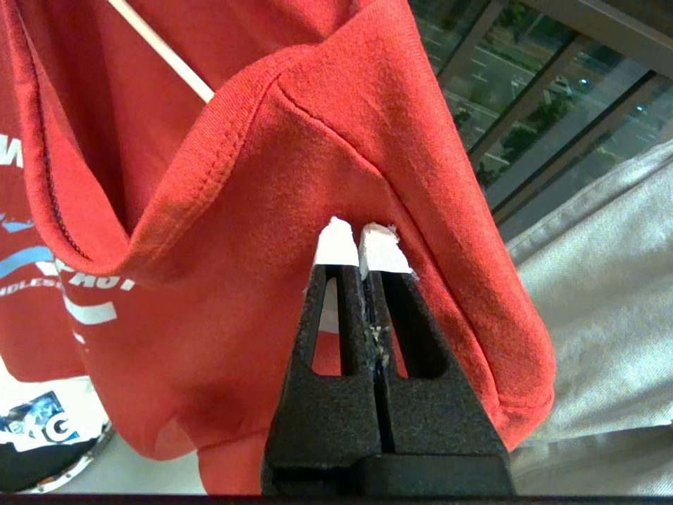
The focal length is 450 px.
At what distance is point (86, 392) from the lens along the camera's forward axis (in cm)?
79.8

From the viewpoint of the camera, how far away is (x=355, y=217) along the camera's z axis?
0.14 meters

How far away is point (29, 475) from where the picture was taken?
0.75 meters

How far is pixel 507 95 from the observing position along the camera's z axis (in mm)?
737

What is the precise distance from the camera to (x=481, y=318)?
13.1cm

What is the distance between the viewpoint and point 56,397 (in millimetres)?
788
